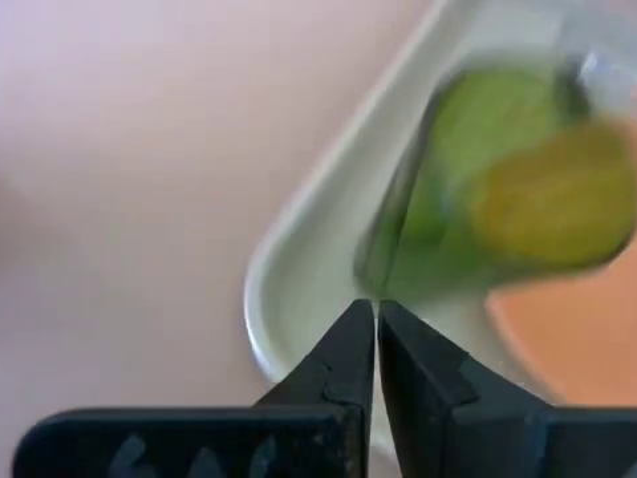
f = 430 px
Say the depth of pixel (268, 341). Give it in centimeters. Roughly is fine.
roughly 28 centimeters
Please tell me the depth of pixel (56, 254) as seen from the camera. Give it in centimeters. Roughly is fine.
roughly 28 centimeters
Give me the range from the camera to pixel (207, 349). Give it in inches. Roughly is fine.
roughly 11 inches
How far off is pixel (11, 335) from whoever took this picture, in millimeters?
roughly 260 millimeters
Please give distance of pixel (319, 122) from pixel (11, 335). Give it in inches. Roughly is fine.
roughly 10 inches
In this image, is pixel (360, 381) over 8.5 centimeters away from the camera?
no
